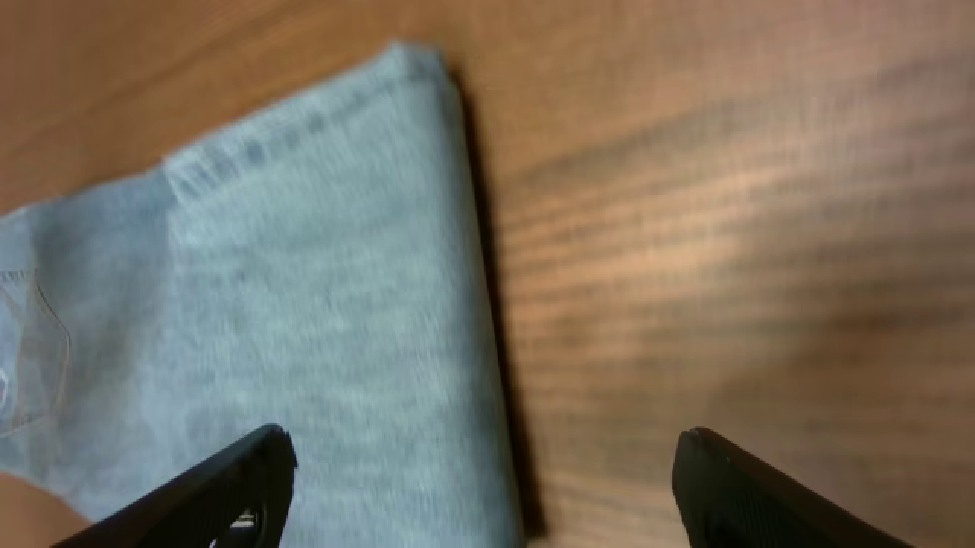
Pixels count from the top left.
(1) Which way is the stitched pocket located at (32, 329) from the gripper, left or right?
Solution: The answer is left.
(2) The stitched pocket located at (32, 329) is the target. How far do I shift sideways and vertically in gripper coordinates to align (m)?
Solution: In the tool frame, pointing the fingers straight at the stitched pocket located at (32, 329) calls for a shift of 0.350m to the left and 0.127m down.
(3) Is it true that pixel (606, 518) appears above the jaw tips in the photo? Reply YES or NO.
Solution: NO.
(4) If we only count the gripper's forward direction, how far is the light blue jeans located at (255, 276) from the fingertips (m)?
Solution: Around 0.125m to go.
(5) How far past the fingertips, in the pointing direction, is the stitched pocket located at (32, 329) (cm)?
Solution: Roughly 25.2cm ahead of the tips.
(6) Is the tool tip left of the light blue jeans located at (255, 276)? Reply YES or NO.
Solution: NO
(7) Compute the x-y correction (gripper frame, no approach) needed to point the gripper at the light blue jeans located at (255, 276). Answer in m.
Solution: The gripper should go 0.102m to the left and 0.021m down.
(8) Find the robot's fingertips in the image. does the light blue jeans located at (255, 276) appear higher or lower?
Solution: In the image, the light blue jeans located at (255, 276) appears higher than the robot's fingertips.
